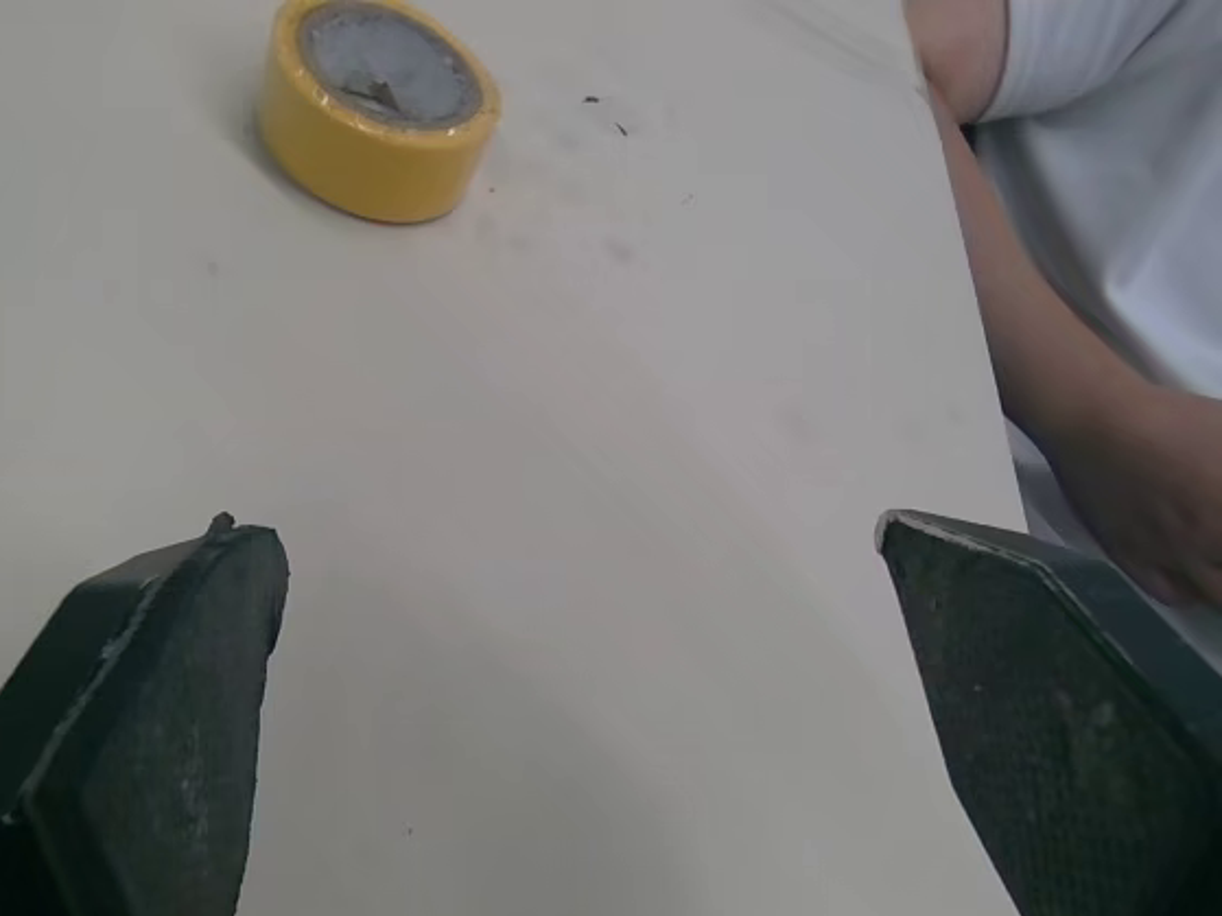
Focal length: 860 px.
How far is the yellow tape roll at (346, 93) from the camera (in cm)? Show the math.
Physical size: about 4.5 cm
Edge pixels: (270, 58), (479, 156)
Apparent size = sqrt((479 - 270)^2 + (156 - 58)^2) = 231 px
Depth = focal length * physical size / apparent size = 860 * 4.5 / 231 = 16.8 cm
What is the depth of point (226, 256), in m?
0.160
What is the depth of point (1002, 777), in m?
0.077
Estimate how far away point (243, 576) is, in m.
0.088
